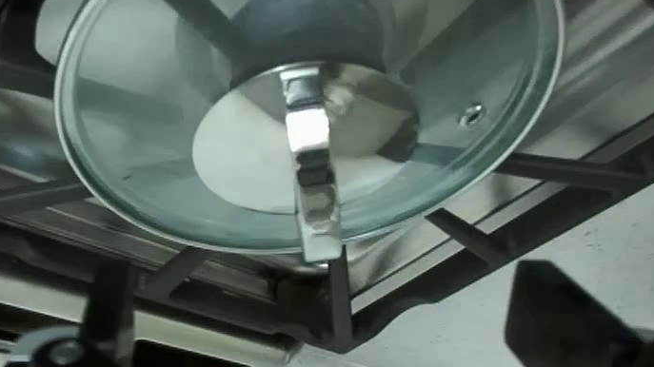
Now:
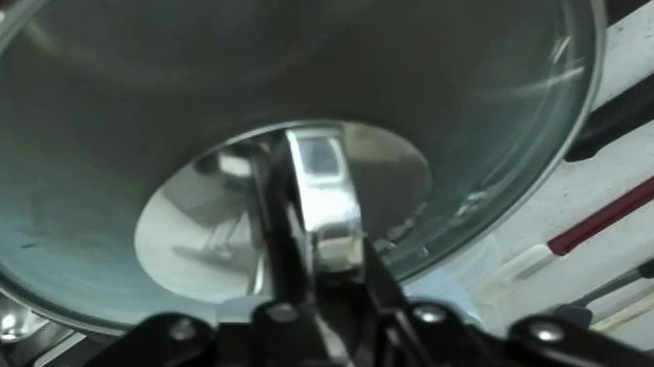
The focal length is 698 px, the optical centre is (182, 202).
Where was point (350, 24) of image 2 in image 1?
out of view
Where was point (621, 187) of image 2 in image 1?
out of view
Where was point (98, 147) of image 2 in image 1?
out of view
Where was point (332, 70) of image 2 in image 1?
out of view
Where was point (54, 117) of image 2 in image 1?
out of view
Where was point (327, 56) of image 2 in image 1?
out of view
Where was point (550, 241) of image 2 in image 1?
out of view
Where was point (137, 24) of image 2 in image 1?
out of view
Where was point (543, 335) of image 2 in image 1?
on the gripper
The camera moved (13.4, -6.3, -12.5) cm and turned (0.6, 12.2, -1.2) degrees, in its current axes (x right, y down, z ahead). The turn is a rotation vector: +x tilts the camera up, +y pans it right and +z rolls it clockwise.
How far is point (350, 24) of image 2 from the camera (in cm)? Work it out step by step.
Same point in image 1: out of view, so can't triangulate
Depth ≈ 15.5 cm
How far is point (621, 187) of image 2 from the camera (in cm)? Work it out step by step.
Same point in image 1: out of view, so can't triangulate
Depth ≈ 53.3 cm
